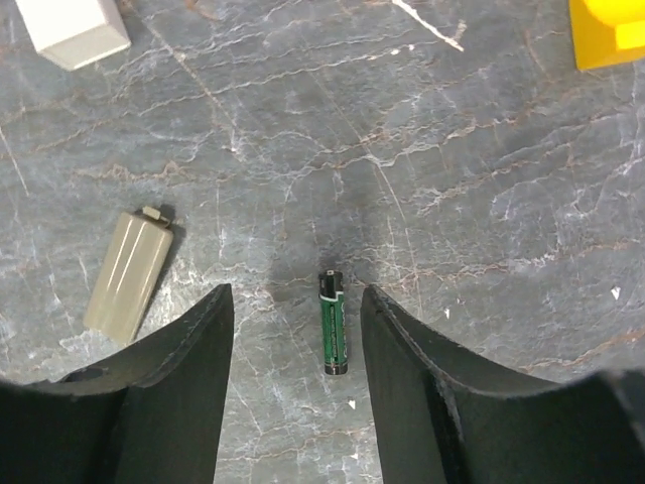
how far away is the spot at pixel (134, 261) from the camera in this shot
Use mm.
178 mm
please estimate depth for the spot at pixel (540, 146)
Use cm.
18.6 cm
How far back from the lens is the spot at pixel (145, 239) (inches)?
6.9 in
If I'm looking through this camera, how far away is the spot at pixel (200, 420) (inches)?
3.7 in
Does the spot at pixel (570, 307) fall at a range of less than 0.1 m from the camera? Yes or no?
no
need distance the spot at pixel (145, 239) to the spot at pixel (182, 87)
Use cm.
6.6 cm
